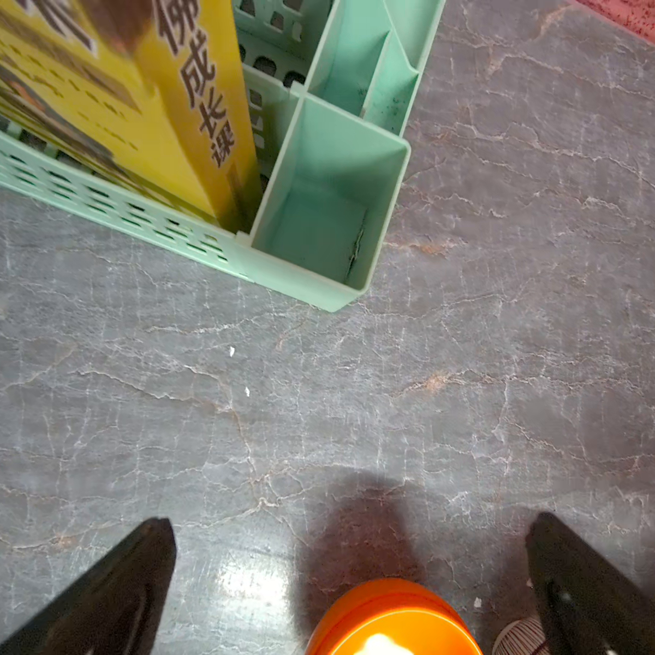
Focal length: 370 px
Looking at the gripper, is the orange bowl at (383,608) off to its left or its right?
[a] left
[b] right
[b]
Quick check: fingertips to the orange bowl, along the approach axis, how far?
[a] 5.4 cm
[b] 3.3 cm
[a]
